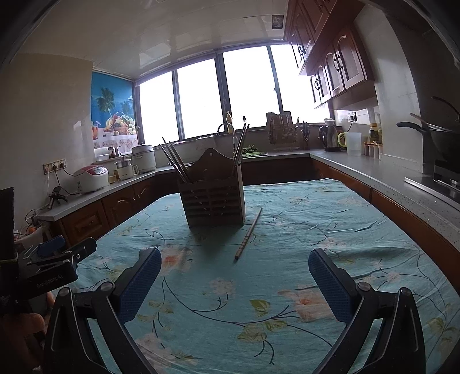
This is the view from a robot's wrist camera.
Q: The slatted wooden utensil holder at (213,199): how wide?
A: Just about 15.2 centimeters.
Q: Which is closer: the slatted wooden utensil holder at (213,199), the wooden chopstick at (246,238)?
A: The wooden chopstick.
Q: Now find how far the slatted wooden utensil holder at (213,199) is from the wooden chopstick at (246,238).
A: Approximately 12.2 centimeters.
